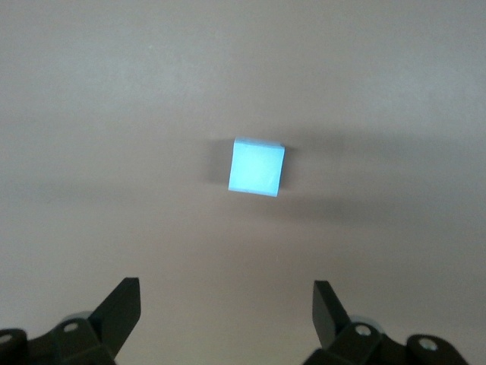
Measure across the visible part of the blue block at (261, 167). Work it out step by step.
Physical size ≈ 6.0 cm
Endpoints: (231, 163), (281, 170)
Size in the image = √((281 - 231)² + (170 - 163)²) = 50 px
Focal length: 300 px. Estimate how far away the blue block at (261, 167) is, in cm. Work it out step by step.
Depth = focal length · physical size / size in the image = 300 · 6.0 / 50 = 36.0 cm
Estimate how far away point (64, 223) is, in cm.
44.1
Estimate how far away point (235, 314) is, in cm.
47.5
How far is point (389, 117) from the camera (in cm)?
39.8
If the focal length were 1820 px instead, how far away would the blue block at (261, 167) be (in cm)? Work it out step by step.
Depth = focal length · physical size / size in the image = 1820 · 6.0 / 50 = 218.4 cm
